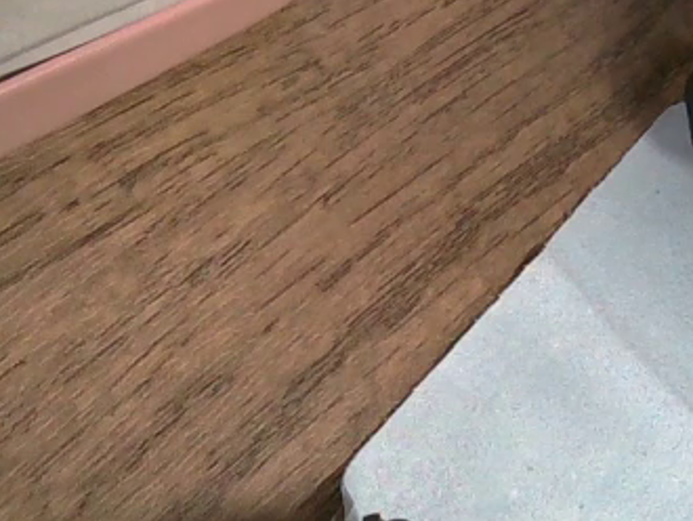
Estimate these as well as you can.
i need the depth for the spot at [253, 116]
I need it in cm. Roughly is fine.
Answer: 12
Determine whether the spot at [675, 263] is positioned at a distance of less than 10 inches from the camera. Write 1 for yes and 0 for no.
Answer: 1
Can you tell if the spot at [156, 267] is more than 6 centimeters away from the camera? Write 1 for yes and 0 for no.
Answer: 1
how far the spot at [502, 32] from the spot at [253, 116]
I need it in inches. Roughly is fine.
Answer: 2
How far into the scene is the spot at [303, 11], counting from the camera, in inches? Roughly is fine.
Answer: 5
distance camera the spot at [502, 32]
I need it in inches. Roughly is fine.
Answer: 6
